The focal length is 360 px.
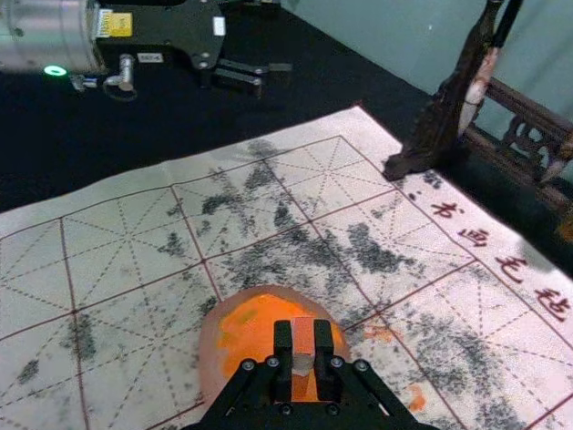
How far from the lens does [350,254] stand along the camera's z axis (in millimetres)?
293

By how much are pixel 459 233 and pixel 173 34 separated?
28.5 cm

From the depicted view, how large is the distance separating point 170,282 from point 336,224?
14.6 cm

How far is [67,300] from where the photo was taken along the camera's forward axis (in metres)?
0.262

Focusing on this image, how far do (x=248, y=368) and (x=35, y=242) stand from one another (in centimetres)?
25.9

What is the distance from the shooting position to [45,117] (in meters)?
0.418

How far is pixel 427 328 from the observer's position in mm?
250

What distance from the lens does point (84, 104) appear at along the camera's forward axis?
0.438 metres

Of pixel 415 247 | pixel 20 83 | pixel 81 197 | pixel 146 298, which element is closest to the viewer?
pixel 146 298

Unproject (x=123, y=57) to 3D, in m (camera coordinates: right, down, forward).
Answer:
(-0.124, -0.119, 0.270)

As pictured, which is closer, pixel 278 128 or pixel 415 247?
pixel 415 247

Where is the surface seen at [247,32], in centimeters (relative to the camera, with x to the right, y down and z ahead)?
(-6.8, -31.6, 61.7)

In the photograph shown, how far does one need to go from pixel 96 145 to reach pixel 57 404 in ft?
0.871

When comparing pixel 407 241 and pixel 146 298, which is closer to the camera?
pixel 146 298

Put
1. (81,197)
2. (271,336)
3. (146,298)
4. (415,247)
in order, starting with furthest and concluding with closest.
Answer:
(81,197) → (415,247) → (146,298) → (271,336)

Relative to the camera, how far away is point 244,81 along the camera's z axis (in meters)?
0.271

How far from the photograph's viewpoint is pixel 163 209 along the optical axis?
0.325 metres

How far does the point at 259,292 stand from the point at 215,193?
12.7cm

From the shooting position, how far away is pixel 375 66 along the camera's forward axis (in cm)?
53.0

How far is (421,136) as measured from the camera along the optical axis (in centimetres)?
33.3

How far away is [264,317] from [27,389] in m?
0.153

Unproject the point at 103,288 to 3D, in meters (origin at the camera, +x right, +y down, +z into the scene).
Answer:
(-0.139, 0.056, 0.270)

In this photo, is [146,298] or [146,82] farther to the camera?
[146,82]
